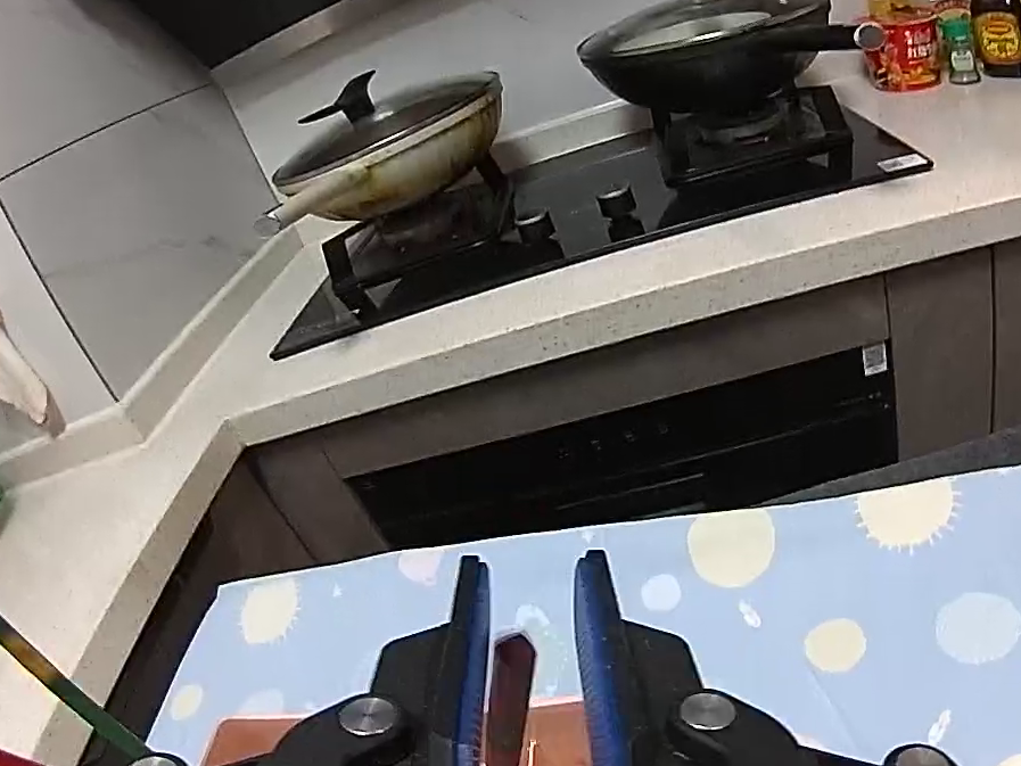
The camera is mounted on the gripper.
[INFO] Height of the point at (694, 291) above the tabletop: 1.5 in.
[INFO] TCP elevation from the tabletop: 9.0 in.
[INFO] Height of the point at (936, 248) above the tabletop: 0.9 in.
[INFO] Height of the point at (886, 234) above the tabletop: 1.9 in.
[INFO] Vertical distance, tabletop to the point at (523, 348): 1.1 in.
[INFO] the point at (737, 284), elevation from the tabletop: 1.4 in.
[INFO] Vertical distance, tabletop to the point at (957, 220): 1.8 in.
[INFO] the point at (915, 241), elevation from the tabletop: 1.4 in.
